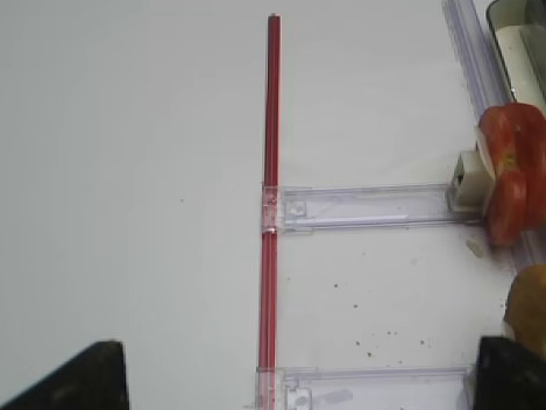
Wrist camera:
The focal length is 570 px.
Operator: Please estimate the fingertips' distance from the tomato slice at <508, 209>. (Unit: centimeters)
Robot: I estimate 25.9cm.
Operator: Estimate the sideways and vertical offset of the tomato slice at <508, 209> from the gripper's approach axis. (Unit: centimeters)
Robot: The gripper should go 12.7cm right and 3.4cm down.
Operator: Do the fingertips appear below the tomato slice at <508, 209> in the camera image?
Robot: Yes.
